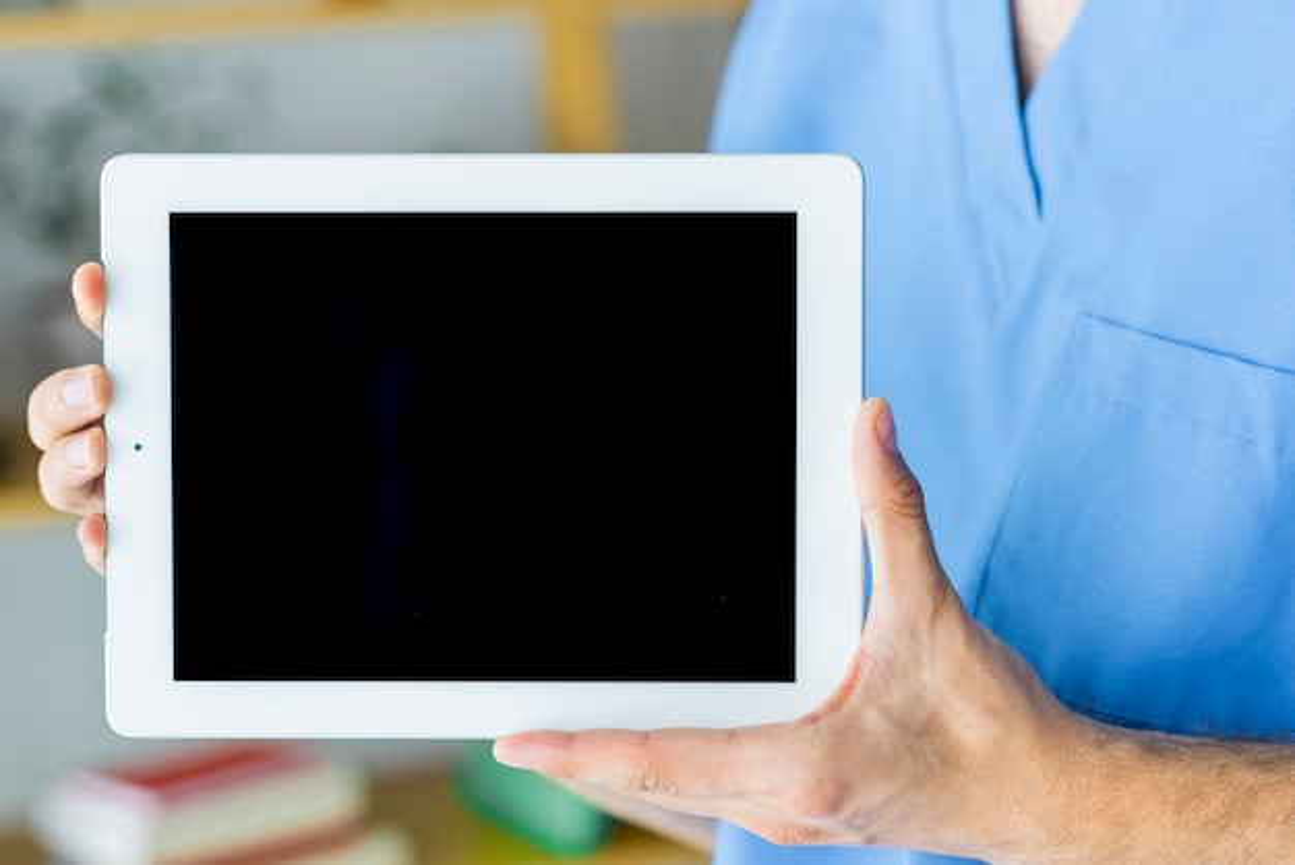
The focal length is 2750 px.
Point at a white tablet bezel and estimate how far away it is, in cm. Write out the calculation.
Location: (468, 191)
Edge pixels: (108, 476), (859, 383)
Apparent size = sqrt((859 - 108)**2 + (476 - 383)**2) = 757 px
Actual size ~ 24.0 cm
Distance = focal length * actual size / apparent size = 2750 * 24.0 / 757 = 87.2 cm
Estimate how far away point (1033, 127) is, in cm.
93.0
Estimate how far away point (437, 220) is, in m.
0.872
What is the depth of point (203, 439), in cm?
87.7
